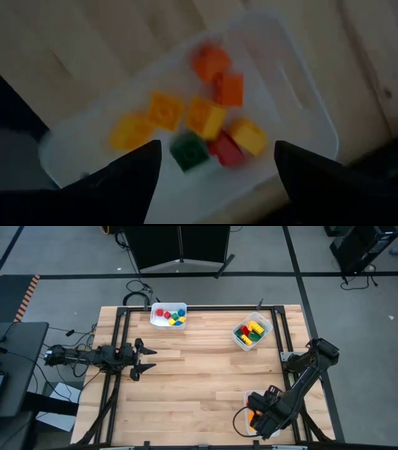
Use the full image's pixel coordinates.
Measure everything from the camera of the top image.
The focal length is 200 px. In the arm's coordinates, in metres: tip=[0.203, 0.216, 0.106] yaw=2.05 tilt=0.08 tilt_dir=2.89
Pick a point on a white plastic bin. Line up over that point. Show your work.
White plastic bin: pixel (292, 87)
Going straight down, the gripper lands at: (207, 106)
Gap right in the picture ≈ 0.098 m
Gap up in the picture ≈ 0.012 m
Picture right, in the arm's axes = (cos(yaw), sin(yaw)) = (cos(2.05), sin(2.05)) = (-0.461, 0.887)
Picture up, in the arm's axes = (-sin(yaw), cos(yaw)) = (-0.887, -0.461)
Move = gap right × picture right + gap up × picture up = 0.098 × (-0.461, 0.887) + 0.012 × (-0.887, -0.461) = (-0.056, 0.081) m
Target = tip + move = (0.203, 0.216) + (-0.056, 0.081) = (0.147, 0.297) m
Length of the move = √((-0.056)² + 0.081²) = 0.098 m
Already lined up (within 0.02 m)? 0.098 ≥ 0.02, so no
